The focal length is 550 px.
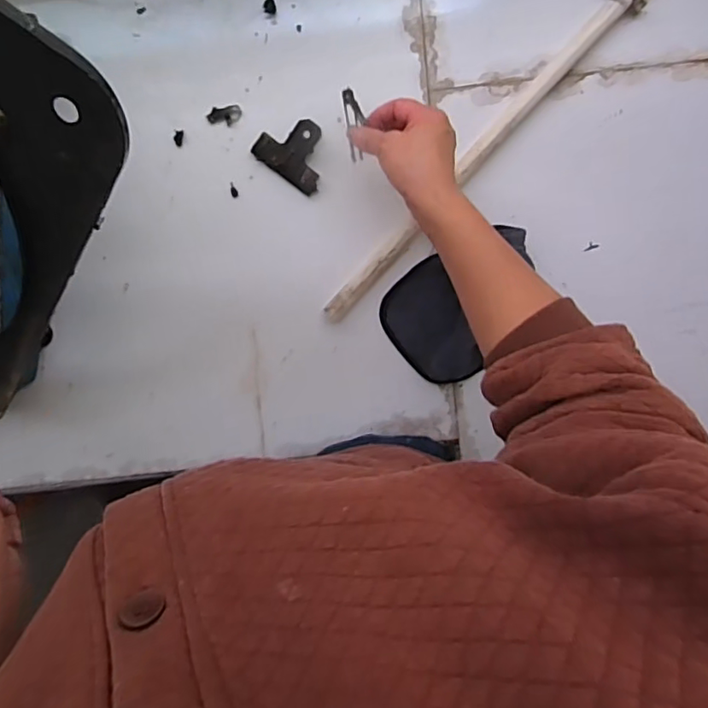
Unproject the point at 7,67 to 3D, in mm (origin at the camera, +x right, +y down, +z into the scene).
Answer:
(-166, -137, 238)

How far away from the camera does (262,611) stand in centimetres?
23.5

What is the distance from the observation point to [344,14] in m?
0.547

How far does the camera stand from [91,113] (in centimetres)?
24.7

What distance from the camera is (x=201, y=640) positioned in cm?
22.8

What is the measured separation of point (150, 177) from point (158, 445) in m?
0.313

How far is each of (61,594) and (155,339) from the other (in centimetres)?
39.3

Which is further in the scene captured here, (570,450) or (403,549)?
(570,450)

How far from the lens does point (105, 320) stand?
619 mm

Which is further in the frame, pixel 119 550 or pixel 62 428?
pixel 62 428

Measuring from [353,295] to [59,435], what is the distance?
14.97 inches

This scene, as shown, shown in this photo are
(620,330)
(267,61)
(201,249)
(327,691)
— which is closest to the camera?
(327,691)

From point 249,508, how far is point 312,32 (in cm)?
50.2

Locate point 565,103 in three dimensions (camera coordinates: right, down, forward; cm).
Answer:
(23.5, -28.2, 59.2)

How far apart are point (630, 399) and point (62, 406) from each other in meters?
0.581

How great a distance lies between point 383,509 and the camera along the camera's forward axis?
23.8 cm

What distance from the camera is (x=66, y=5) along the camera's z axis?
20.36 inches

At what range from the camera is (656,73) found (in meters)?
0.579

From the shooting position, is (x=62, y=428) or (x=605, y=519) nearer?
(x=605, y=519)

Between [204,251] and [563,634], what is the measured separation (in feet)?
1.716

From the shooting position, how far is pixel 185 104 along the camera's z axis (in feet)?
1.823

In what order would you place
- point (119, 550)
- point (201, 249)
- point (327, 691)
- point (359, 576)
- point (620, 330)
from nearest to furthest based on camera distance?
point (327, 691), point (359, 576), point (119, 550), point (620, 330), point (201, 249)

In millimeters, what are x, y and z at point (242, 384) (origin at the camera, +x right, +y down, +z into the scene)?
(-132, 31, 650)
